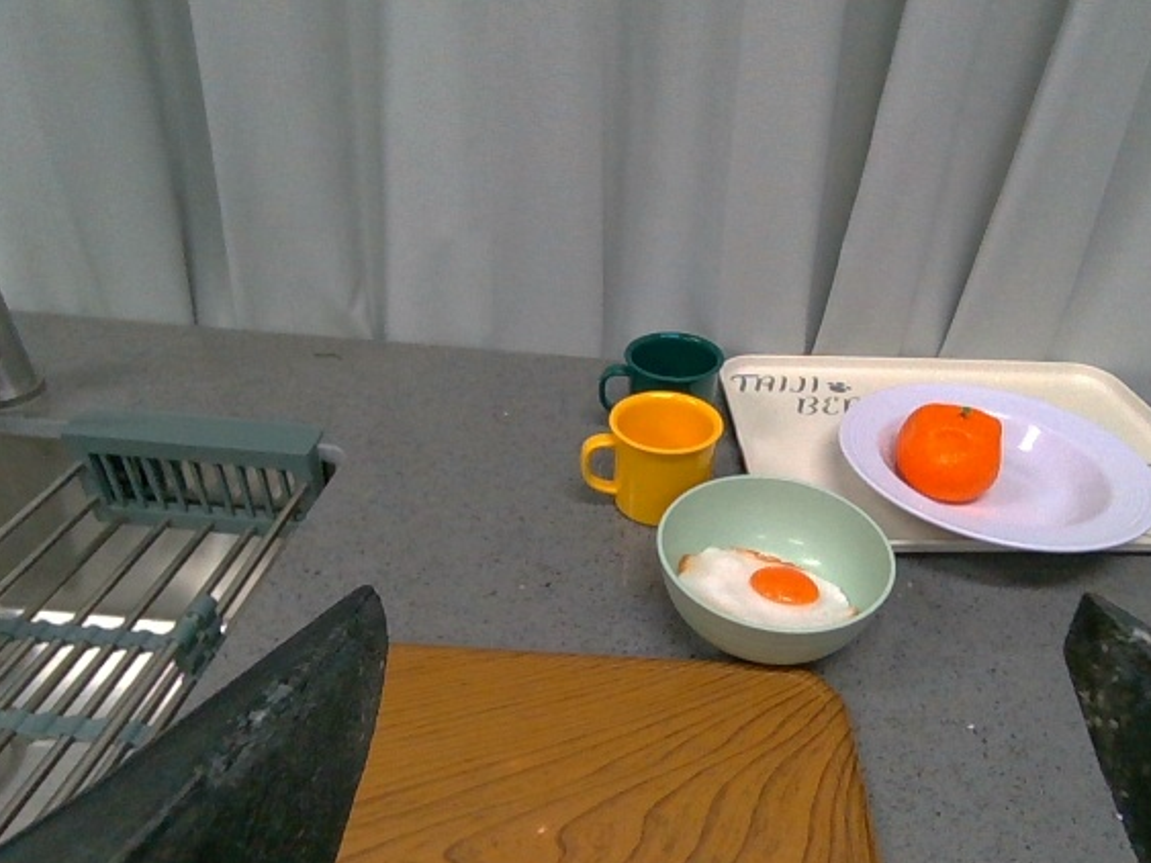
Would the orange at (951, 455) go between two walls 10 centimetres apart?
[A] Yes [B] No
[A]
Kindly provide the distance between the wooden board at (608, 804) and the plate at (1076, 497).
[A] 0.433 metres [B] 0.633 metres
[A]
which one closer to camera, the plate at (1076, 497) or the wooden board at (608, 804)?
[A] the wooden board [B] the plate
[A]
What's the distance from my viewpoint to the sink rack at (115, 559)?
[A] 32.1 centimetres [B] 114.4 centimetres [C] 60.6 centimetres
[C]
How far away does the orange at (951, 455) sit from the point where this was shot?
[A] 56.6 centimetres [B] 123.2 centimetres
[A]
